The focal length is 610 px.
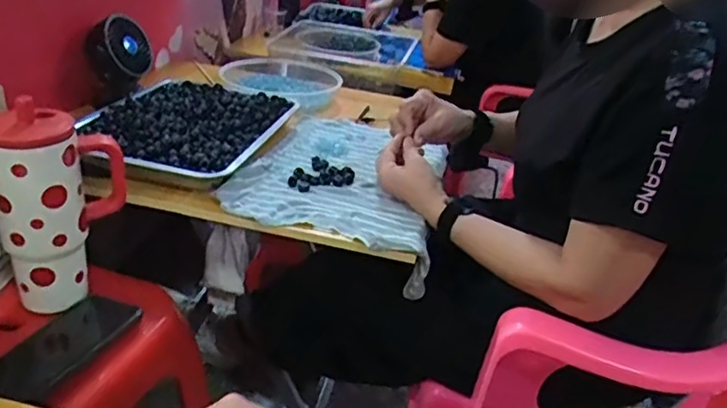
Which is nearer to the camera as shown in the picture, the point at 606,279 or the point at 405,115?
the point at 606,279

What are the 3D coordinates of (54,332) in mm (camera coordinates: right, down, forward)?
(-378, 157, 749)

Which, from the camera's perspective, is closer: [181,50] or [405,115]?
[405,115]

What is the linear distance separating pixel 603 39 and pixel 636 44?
2.95 inches

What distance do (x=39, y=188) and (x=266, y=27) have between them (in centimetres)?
131.7

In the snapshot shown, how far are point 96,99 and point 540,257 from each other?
2.579ft

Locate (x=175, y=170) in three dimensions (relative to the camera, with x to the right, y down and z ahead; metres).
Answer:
(-0.253, -0.045, 0.823)

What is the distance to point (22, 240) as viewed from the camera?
2.210ft

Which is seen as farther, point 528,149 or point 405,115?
point 405,115

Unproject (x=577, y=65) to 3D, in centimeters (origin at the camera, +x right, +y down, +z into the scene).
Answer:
(28.1, -18.2, 80.4)

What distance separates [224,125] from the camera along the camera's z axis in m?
1.019

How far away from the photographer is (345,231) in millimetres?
819

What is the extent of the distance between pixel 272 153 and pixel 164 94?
22.2 cm

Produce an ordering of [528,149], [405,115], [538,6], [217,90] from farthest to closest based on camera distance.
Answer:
[538,6]
[217,90]
[405,115]
[528,149]

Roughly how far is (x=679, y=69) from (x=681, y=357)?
34.9 cm

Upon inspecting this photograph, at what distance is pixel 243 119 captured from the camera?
1.056 metres

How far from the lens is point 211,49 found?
155.4 cm

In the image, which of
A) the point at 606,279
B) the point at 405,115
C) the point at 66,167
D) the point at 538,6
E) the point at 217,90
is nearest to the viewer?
the point at 66,167

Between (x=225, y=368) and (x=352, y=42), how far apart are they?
102.5 centimetres

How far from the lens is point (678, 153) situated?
694 mm

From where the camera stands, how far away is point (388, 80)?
158.2cm

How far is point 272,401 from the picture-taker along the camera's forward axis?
1.318m

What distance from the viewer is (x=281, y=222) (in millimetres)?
817
